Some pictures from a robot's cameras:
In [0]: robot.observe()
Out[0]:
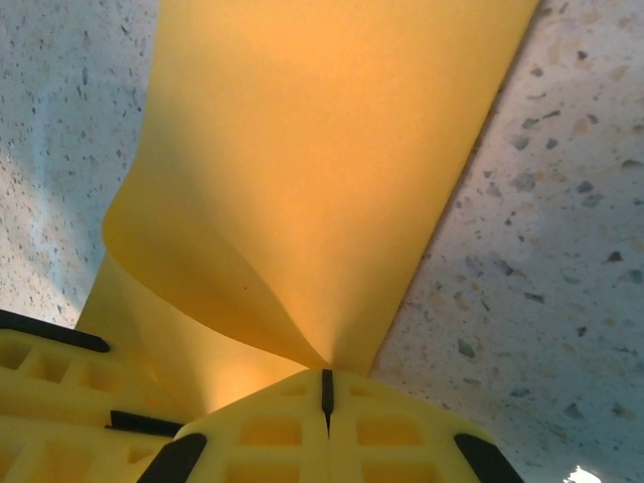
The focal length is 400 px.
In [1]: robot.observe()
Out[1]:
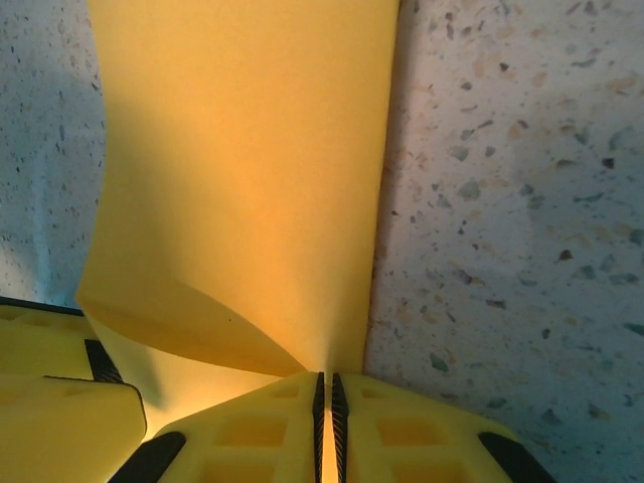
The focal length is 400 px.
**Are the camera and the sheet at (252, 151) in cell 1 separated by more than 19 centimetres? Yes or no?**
no

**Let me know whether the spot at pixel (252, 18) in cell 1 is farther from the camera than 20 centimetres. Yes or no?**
no

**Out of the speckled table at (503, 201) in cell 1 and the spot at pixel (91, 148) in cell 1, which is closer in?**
speckled table at (503, 201) in cell 1

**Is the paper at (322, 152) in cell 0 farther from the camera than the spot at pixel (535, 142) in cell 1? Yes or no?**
yes

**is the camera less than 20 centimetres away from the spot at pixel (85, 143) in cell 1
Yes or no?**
yes

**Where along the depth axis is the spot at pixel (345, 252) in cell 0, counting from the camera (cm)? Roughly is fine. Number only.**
9

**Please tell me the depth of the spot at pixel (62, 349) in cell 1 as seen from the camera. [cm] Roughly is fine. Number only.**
12

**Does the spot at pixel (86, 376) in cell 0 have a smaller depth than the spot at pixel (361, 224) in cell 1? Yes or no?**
no

